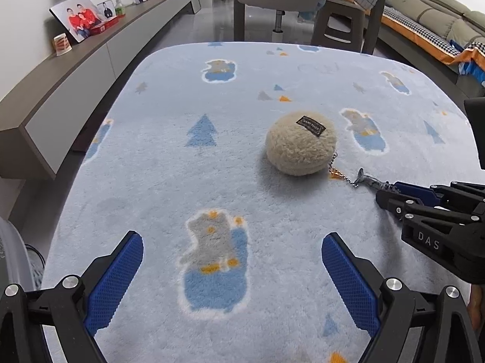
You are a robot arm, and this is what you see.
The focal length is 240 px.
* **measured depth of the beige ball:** 19.4 cm
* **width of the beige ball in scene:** 6.5 cm
